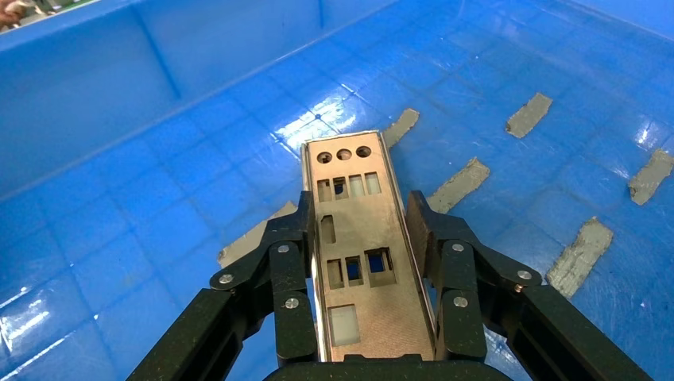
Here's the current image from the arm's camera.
For this image, determine the depth of the metal plate at (x=359, y=262).
=> Maybe 15.2 centimetres.
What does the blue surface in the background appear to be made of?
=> It appears to be made of smooth, shiny plastic.
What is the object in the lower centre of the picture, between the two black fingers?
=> It is a flat, rectangular, copper-coloured plate with several round and rectangular cut-outs.
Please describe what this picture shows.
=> The picture shows a black gripper holding a rectangular metallic piece with cut-outs above a glossy blue surface on which several greyish strips are visible.
